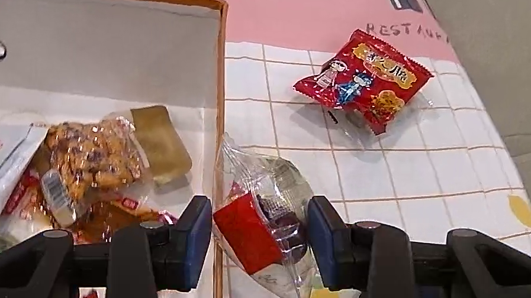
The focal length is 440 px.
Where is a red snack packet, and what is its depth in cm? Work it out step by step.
Location: (240, 223)
Opposite edges: (230, 202), (264, 268)
Apparent size = sqrt((264 - 230)^2 + (268 - 202)^2) = 74 px
Actual size: about 2.4 cm
Distance = focal length * actual size / apparent size = 440 * 2.4 / 74 = 14.3 cm
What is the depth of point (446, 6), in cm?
57.6
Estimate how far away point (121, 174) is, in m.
0.284
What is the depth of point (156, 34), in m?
0.299
